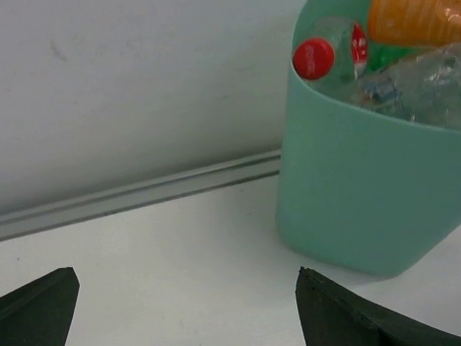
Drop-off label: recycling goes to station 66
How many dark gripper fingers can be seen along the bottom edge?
Two dark gripper fingers can be seen.

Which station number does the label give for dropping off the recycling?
The label gives station 66.

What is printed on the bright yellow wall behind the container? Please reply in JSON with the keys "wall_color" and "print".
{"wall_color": "white or light grey, not yellow", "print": "none visible"}

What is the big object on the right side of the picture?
It is a teal bin holding what look like empty bottles.

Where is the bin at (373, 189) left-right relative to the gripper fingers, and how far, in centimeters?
right 15.8 cm

